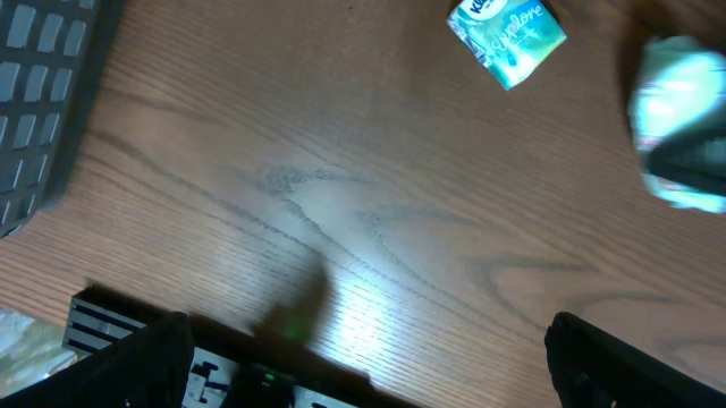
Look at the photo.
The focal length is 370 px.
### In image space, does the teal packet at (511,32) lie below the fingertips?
no

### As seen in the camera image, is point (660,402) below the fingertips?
yes

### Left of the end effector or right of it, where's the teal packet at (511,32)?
right

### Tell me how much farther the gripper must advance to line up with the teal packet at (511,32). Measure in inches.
8.9

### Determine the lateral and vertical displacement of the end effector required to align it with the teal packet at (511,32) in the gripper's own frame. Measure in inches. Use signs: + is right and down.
[4.2, -2.7]

